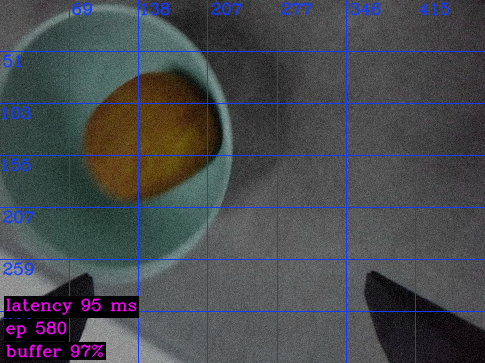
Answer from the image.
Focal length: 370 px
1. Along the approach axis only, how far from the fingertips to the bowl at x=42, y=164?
Roughly 8.7 centimeters.
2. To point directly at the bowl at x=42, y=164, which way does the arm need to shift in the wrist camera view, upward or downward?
Up.
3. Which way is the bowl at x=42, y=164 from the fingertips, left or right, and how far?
Left 10.0 centimeters.
